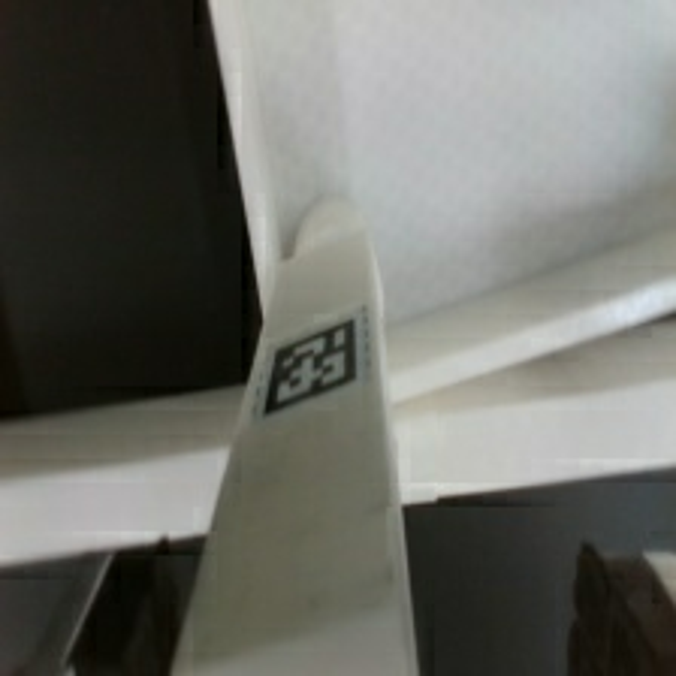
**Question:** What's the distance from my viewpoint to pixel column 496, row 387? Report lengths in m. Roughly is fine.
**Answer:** The camera is 0.18 m from pixel column 496, row 387.

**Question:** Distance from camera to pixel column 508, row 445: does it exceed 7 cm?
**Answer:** Yes.

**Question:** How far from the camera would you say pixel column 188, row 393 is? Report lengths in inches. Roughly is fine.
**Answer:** Maybe 8 in.

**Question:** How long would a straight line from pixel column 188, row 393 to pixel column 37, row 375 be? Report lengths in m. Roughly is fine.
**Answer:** Roughly 0.06 m.

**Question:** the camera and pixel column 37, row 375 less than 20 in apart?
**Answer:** Yes.

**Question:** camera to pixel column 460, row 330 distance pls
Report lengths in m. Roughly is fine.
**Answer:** It's roughly 0.18 m from the lens.

